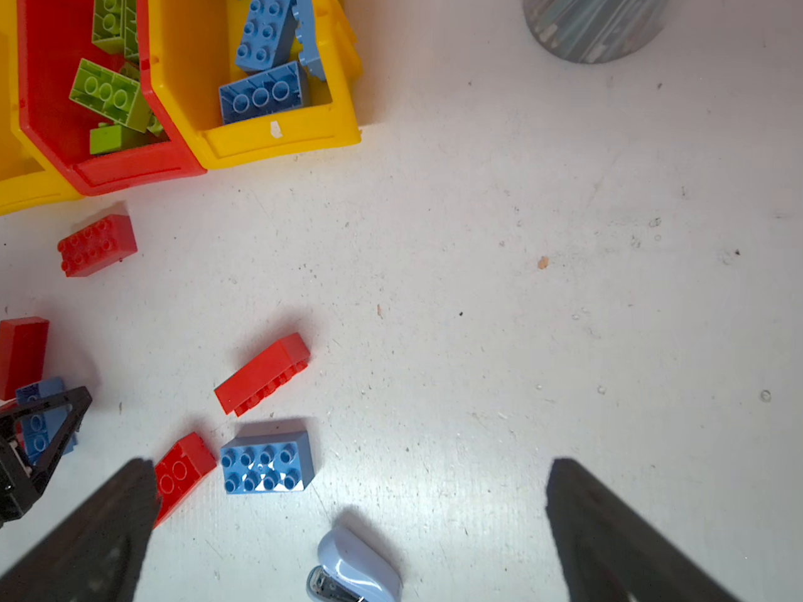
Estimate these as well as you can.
Horizontal position check: is the red lego @ column 100, row 245 right or left of the stray blue brick @ column 267, row 464 in the image? Format: JSON
Answer: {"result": "left"}
In the camera image, is the stray blue brick @ column 267, row 464 up or down from the red lego @ column 100, row 245? Format: JSON
Answer: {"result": "down"}
